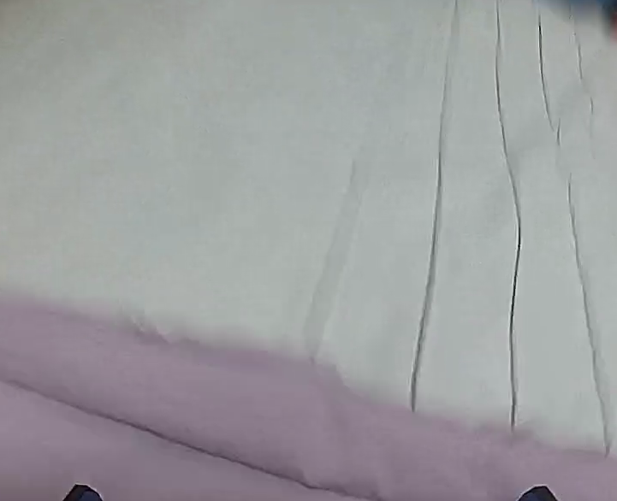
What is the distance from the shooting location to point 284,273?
30.1cm

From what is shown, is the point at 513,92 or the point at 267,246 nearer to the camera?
the point at 267,246

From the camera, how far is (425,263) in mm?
317

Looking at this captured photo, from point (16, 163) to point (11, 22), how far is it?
32.4 centimetres

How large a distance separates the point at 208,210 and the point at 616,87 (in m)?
0.530

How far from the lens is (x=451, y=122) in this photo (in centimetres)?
47.2

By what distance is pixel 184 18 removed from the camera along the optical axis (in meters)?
0.585

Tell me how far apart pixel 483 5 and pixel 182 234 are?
0.576m

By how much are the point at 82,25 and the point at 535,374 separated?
62.6cm

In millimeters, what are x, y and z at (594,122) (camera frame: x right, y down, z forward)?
(305, -151, 500)

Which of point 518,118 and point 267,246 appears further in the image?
point 518,118

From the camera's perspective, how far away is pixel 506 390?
248mm

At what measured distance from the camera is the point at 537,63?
1.876ft

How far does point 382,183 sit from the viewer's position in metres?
0.385

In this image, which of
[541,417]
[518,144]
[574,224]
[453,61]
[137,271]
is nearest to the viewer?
[541,417]

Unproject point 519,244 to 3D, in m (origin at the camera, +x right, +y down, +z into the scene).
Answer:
(0.143, -0.008, 0.340)

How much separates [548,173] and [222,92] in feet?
0.982

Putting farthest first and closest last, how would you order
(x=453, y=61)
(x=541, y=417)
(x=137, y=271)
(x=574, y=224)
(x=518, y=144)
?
1. (x=453, y=61)
2. (x=518, y=144)
3. (x=574, y=224)
4. (x=137, y=271)
5. (x=541, y=417)

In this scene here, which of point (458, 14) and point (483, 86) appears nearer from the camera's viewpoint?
point (483, 86)

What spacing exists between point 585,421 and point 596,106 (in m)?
0.429

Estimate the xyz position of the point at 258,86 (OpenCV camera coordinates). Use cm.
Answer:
(-4.7, -15.9, 48.9)

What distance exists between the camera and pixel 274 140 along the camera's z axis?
16.60 inches

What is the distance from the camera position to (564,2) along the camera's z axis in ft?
2.553
